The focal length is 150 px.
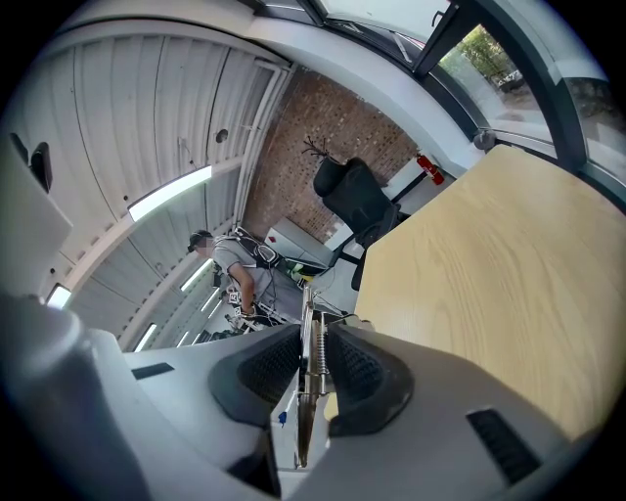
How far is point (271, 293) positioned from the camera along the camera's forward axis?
1.136m

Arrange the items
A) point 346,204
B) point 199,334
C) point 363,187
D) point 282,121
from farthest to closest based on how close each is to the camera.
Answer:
point 199,334, point 282,121, point 346,204, point 363,187

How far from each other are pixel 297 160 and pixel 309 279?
8.617 ft

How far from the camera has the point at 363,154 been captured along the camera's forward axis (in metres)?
1.988

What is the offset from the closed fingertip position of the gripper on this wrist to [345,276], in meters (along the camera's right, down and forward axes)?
(0.529, 0.341, 2.222)

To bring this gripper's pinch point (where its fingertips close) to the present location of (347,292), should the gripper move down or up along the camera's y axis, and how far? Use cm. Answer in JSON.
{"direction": "down", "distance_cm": 50.3}

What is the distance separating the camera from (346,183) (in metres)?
0.982

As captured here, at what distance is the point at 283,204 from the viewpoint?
3.097m

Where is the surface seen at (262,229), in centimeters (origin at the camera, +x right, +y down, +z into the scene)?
(-134.8, -59.8, 380.7)

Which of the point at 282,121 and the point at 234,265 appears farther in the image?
the point at 282,121

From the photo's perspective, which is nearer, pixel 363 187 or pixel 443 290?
pixel 443 290

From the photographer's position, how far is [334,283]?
2.543 metres

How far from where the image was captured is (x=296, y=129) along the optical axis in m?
2.023

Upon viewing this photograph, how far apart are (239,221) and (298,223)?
1.636 meters

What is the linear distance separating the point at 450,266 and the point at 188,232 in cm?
361.4

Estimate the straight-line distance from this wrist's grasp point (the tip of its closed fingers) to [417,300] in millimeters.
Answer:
289

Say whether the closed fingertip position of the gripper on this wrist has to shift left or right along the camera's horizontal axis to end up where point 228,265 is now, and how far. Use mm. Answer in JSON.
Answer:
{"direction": "left", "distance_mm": 633}

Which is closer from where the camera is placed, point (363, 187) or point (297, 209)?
point (363, 187)

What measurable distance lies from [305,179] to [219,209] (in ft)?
7.013

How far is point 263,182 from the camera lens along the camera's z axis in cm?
288.8

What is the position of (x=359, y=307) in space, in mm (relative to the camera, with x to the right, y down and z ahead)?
(146, 176, 440)

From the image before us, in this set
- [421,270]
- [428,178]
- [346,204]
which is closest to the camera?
[421,270]

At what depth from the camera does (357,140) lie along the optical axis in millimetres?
1877

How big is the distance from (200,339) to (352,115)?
22.062 feet

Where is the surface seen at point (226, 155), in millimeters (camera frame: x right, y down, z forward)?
(-1546, -1727, 2146)

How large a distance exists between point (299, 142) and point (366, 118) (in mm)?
1118

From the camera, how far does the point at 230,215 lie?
371.6cm
